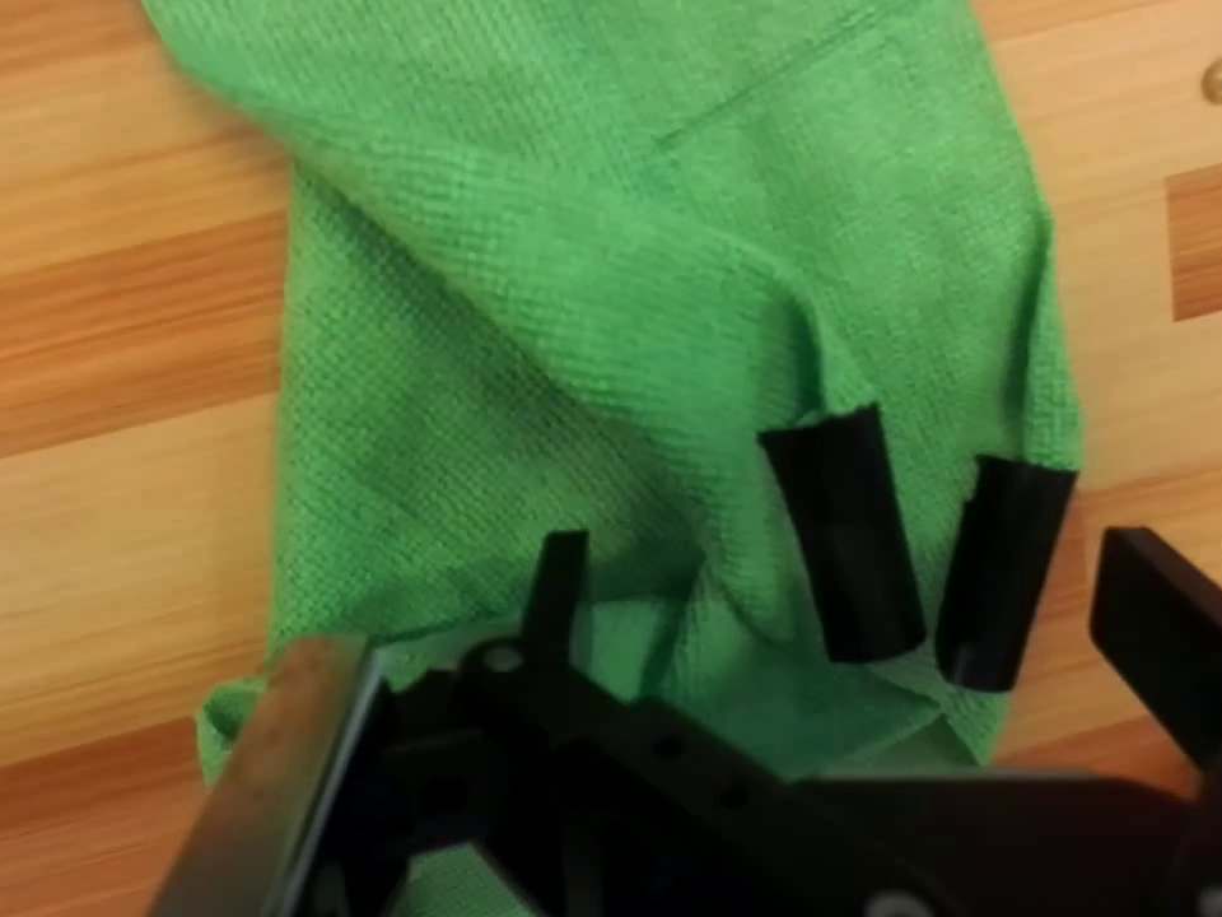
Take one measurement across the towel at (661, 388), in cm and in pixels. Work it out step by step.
Real span ≈ 14.9 cm
Opposite edges: (281, 388), (1071, 388)
Apparent span = 1071 − 281 = 790 px
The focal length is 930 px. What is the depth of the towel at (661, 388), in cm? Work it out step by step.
Distance = focal length × real span / apparent span = 930 × 14.9 / 790 = 17.5 cm
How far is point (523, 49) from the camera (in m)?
0.156
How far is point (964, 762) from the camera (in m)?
0.204
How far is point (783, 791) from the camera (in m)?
0.085
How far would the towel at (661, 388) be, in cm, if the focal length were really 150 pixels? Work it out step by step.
Distance = focal length × real span / apparent span = 150 × 14.9 / 790 = 2.8 cm
